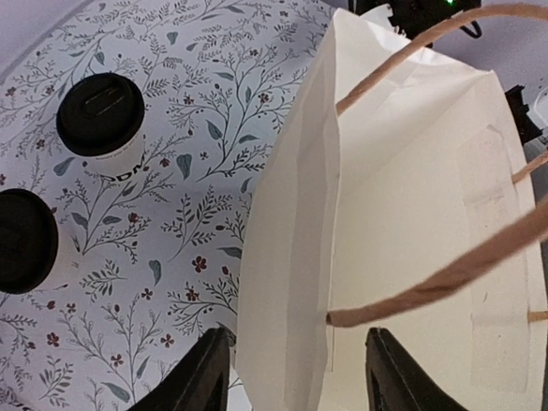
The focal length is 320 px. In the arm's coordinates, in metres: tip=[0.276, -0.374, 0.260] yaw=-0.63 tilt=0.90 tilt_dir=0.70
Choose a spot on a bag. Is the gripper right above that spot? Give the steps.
Bag: at (432, 144)
Going straight down, the gripper lands at: (230, 322)
Gap right in the image ~ 0.116 m
Gap up in the image ~ 0.122 m
Image right, in the arm's axes = (cos(yaw), sin(yaw)) = (cos(-0.63), sin(-0.63)) = (0.808, -0.589)
Image up, in the arm's axes = (-sin(yaw), cos(yaw)) = (0.589, 0.808)
Move = gap right * image right + gap up * image up = 0.116 * (0.808, -0.589) + 0.122 * (0.589, 0.808) = (0.166, 0.030) m
Goal = tip + move = (0.276, -0.374) + (0.166, 0.030) = (0.442, -0.344) m
Length of the move = sqrt(0.166**2 + 0.030**2) = 0.169 m
Lined up (within 0.02 m)? 0.169 >= 0.02, so no
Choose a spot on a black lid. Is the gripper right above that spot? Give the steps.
Black lid: at (100, 110)
Going straight down, the gripper lands at: (230, 322)
Gap right in the image ~ -0.142 m
Gap up in the image ~ 0.165 m
Image right, in the arm's axes = (cos(yaw), sin(yaw)) = (cos(-0.63), sin(-0.63)) = (0.808, -0.589)
Image up, in the arm's axes = (-sin(yaw), cos(yaw)) = (0.589, 0.808)
Move = gap right * image right + gap up * image up = -0.142 * (0.808, -0.589) + 0.165 * (0.589, 0.808) = (-0.018, 0.217) m
Goal = tip + move = (0.276, -0.374) + (-0.018, 0.217) = (0.258, -0.157) m
Length of the move = sqrt((-0.018)**2 + 0.217**2) = 0.218 m
Lined up (within 0.02 m)? 0.218 >= 0.02, so no
